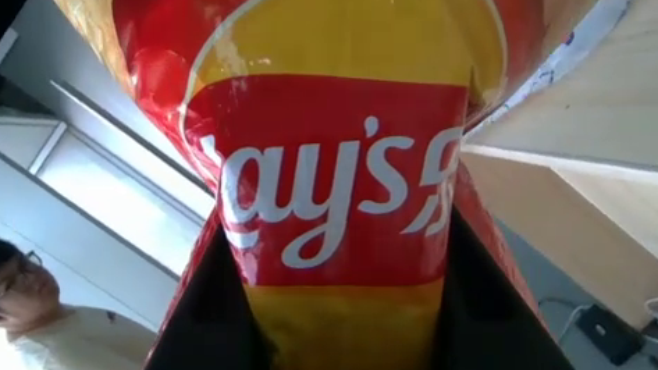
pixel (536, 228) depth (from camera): 1.445 meters
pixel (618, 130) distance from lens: 0.355 meters
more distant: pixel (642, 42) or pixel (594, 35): pixel (594, 35)
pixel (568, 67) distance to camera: 0.487 meters
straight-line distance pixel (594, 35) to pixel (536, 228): 1.083 meters
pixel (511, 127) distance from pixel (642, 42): 0.151 meters
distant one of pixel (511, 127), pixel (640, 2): pixel (511, 127)
